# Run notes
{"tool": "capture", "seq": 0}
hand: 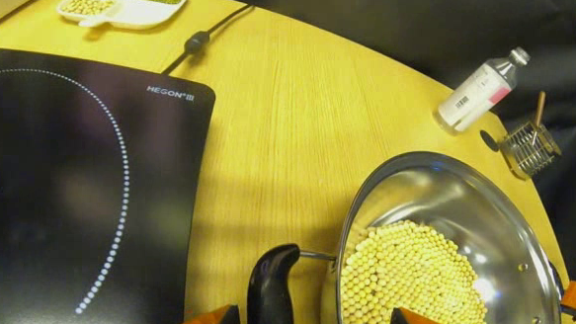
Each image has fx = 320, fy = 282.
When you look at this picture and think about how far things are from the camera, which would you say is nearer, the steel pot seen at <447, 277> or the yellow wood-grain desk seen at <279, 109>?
The steel pot, it seems.

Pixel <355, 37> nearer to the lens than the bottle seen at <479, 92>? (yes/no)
no

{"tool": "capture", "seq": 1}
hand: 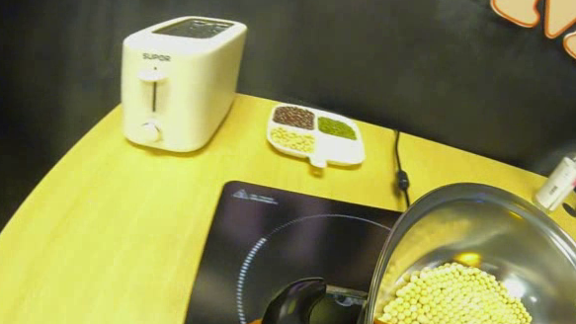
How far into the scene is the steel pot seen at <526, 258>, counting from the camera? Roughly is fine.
Somewhere near 204 mm.

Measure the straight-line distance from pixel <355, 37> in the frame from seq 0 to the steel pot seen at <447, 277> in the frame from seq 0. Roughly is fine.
Around 447 mm.

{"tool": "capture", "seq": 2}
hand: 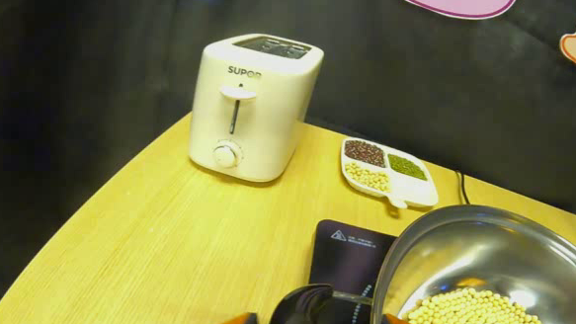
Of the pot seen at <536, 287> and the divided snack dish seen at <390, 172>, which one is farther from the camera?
The divided snack dish is farther.

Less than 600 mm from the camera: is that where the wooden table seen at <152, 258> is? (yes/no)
yes

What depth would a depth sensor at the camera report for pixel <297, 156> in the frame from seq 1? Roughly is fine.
I'd estimate 450 mm.

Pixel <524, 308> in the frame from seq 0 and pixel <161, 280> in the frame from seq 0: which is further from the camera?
That's pixel <524, 308> in the frame from seq 0.

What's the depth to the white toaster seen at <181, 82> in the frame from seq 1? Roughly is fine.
Somewhere near 320 mm.

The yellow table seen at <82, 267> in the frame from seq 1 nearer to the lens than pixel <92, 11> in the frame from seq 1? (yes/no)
yes

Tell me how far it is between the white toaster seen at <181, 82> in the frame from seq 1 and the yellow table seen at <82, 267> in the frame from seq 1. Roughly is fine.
approx 231 mm

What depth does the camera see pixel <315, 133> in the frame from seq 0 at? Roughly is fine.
Somewhere near 310 mm.

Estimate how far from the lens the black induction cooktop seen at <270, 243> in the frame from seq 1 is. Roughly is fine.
Somewhere near 253 mm.

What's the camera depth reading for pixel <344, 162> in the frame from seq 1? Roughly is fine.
Depth: 455 mm.

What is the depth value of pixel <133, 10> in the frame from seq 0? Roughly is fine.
Close to 313 mm.

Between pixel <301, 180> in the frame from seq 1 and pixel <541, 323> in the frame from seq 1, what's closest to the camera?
Going with pixel <541, 323> in the frame from seq 1.

